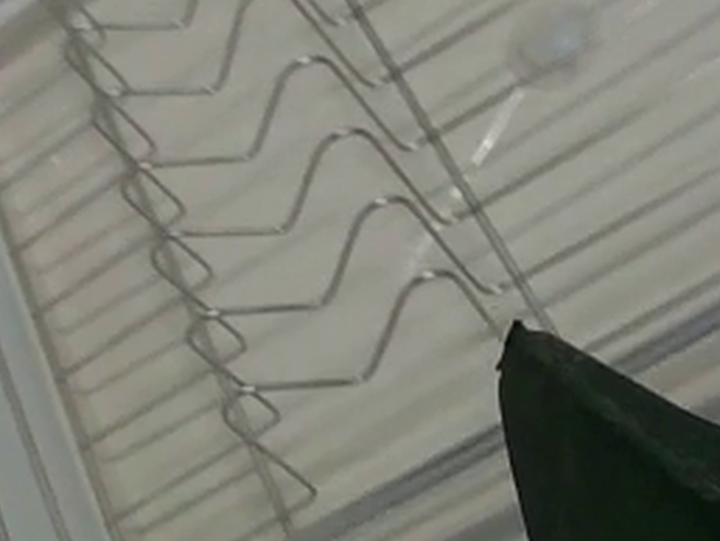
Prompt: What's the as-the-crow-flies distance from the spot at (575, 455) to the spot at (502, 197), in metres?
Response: 0.291 metres

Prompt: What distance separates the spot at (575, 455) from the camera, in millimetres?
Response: 121 millimetres

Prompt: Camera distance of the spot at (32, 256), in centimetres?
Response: 44.8 centimetres

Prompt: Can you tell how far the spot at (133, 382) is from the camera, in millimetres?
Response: 423 millimetres

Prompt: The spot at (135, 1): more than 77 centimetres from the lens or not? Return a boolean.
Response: False

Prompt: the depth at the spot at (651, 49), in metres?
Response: 0.403 metres

